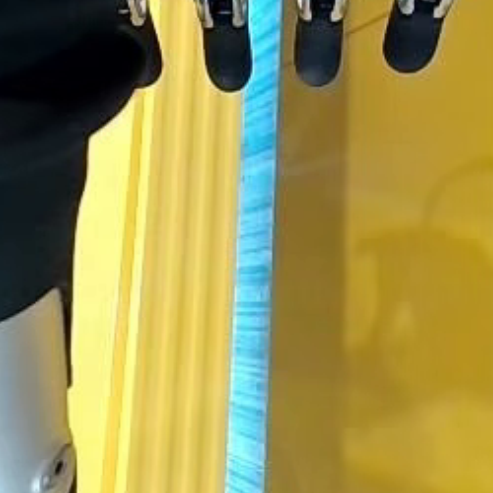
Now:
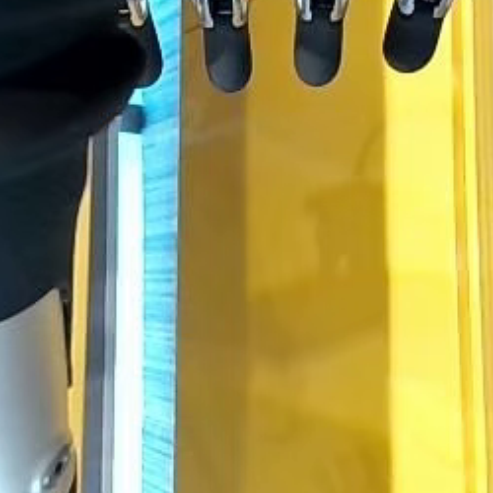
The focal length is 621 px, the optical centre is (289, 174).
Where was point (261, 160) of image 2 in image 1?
[363, 192]
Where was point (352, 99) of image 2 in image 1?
[463, 128]
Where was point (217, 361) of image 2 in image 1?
[314, 400]
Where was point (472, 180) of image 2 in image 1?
out of view
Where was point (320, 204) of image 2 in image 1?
[428, 236]
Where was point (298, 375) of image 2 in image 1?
[404, 419]
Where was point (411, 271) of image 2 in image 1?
out of view
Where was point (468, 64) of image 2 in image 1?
out of view
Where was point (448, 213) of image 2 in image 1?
out of view
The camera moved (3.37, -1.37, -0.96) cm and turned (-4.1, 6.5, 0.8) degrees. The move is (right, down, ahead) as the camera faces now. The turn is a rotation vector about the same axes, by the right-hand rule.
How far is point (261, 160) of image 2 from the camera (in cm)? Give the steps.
Match in image 1: (363, 192)
Lens distortion: small
With the camera's turn undone = (363, 192) rotated by (4.1, -6.5, -0.8) degrees = (292, 147)
Parallax in x = 292 - 261 = 31 px
Pixels from centre = 292 - 289 = 3 px
Depth = (focal length * move right - pixels from centre * move ahead) / parallax = (621 * 3.37 - 3 * (-0.96)) / 31 = (2092.77 - (-2.88)) / 31 = 2095.65 / 31 = 67.6 cm
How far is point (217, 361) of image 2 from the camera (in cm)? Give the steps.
Match in image 1: (314, 400)
Lens distortion: small
With the camera's turn undone = (314, 400) rotated by (4.1, -6.5, -0.8) degrees = (246, 351)
Parallax in x = 246 - 217 = 29 px
Pixels from centre = 246 - 289 = -43 px
Depth = (focal length * move right - pixels from centre * move ahead) / parallax = (621 * 3.37 - (-43) * (-0.96)) / 29 = (2092.77 - 41.28) / 29 = 2051.49 / 29 = 70.7 cm
